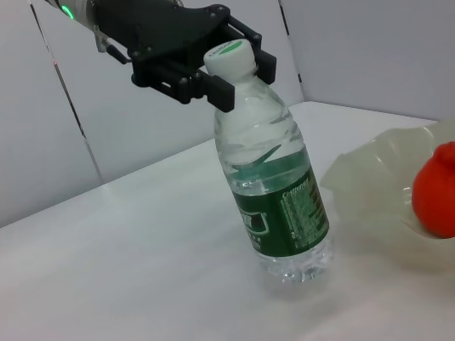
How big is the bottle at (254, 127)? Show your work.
Actual size ≈ 18.9 cm
Edge pixels: (226, 43), (305, 281)
Apparent size = √((305 - 226)² + (281 - 43)²) = 251 px
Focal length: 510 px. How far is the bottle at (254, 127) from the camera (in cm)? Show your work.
Distance from the camera = focal length · actual size / apparent size = 510 · 18.9 / 251 = 38.4 cm
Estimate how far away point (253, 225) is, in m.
0.38
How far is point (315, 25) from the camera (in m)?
0.84
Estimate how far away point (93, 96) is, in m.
0.85
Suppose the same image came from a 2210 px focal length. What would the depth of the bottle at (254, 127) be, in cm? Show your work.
Distance from the camera = focal length · actual size / apparent size = 2210 · 18.9 / 251 = 166.4 cm
